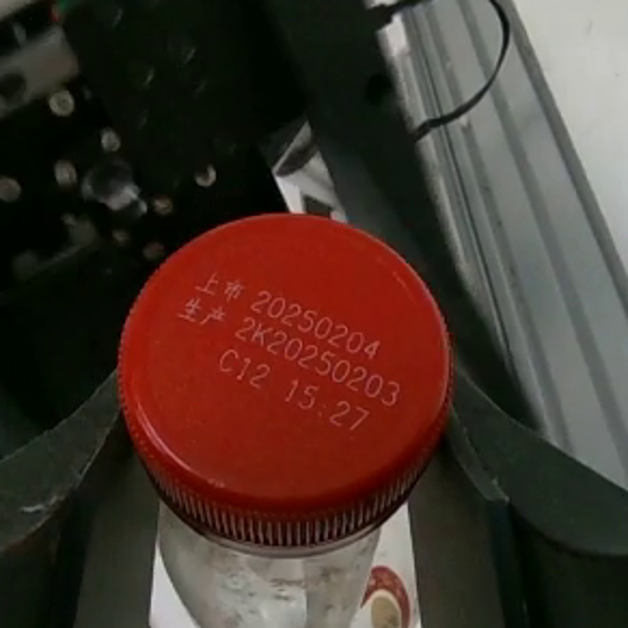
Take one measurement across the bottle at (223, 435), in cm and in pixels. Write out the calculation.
Physical span ≈ 3.5 cm
Edge pixels: (122, 400), (405, 498)
Span in the image = √((405 − 122)² + (498 − 400)²) = 299 px
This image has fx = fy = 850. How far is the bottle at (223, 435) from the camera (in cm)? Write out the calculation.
Distance = focal length × physical span ÷ span in the image = 850 × 3.5 ÷ 299 = 9.9 cm
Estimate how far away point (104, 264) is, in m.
0.199
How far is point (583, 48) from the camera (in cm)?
49.9
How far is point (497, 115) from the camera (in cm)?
53.7
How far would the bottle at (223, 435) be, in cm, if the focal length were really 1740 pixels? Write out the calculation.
Distance = focal length × physical span ÷ span in the image = 1740 × 3.5 ÷ 299 = 20.4 cm
